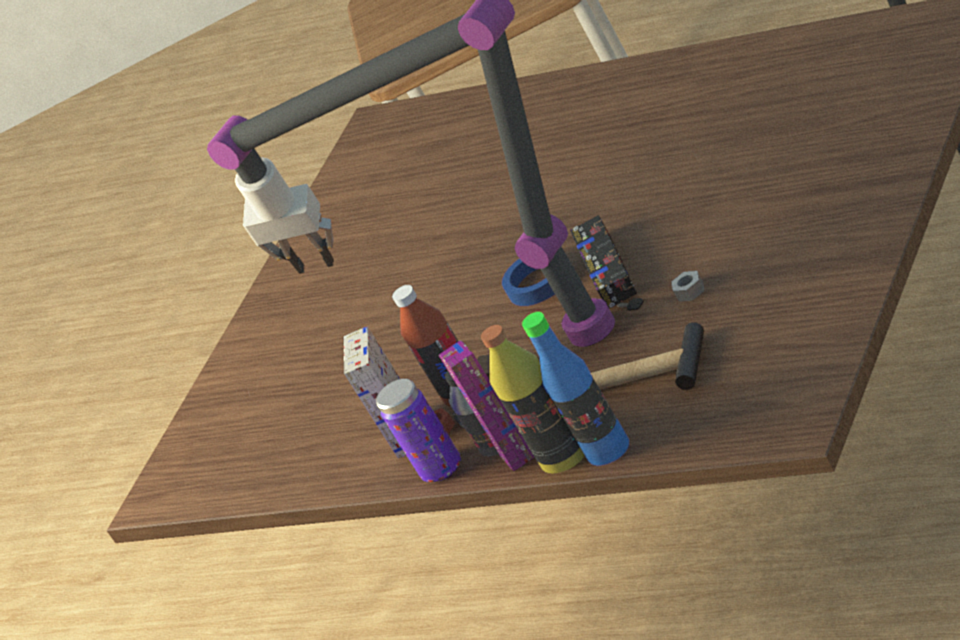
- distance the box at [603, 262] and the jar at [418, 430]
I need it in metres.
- 0.4 m
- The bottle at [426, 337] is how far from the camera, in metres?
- 4.2 m
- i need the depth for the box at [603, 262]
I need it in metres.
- 4.3 m
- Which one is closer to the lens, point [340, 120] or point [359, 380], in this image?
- Point [359, 380]
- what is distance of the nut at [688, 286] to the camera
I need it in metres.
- 4.2 m
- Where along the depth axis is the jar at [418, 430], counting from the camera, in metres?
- 4.1 m
